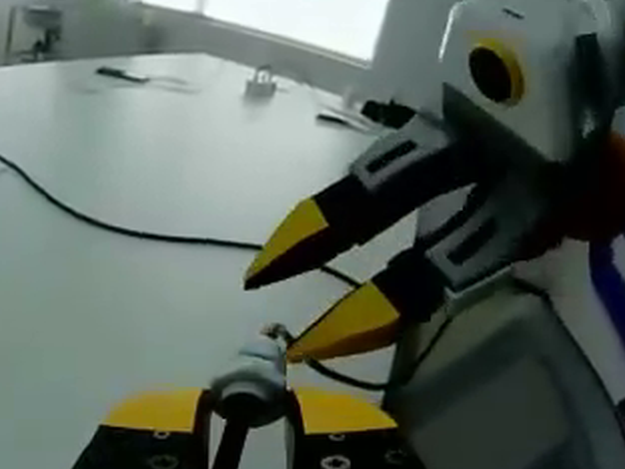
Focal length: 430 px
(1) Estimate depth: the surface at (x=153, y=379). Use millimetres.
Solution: 316 mm
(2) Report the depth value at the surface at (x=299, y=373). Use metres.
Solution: 0.38 m
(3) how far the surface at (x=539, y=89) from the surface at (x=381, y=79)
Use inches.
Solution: 91 in
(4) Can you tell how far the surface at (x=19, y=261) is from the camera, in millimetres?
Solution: 364 mm
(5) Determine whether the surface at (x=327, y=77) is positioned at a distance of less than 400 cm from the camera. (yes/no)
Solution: yes
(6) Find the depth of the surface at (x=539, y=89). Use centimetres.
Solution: 13 cm
